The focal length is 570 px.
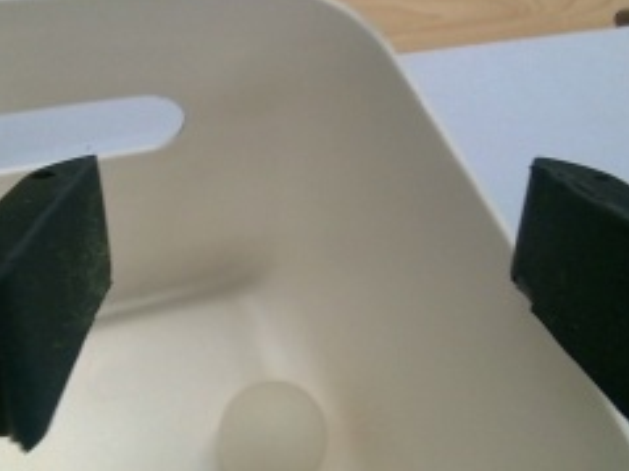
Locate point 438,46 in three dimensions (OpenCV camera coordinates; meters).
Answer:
(0.091, -0.140, 0.431)

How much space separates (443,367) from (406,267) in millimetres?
30

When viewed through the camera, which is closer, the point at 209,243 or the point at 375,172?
the point at 375,172

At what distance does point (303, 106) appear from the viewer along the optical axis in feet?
0.596

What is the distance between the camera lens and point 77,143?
0.296m

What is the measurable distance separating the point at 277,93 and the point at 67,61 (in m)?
0.063

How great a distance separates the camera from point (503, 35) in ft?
1.479

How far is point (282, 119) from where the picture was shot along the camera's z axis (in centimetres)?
18.9

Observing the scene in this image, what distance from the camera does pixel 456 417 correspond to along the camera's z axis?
161 mm

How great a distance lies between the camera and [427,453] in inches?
7.08

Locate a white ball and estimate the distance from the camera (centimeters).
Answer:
(272, 440), 23.2 centimeters

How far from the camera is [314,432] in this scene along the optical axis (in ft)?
0.764

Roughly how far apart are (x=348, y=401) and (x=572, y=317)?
0.140 meters

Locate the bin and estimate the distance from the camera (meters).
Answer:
(298, 98), 0.180 meters

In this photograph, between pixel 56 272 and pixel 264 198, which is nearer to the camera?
pixel 56 272

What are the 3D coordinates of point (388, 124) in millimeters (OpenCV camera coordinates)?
(19, -29, 155)

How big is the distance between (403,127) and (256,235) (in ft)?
0.364

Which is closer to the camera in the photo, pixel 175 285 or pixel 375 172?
pixel 375 172

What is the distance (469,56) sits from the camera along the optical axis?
395 mm
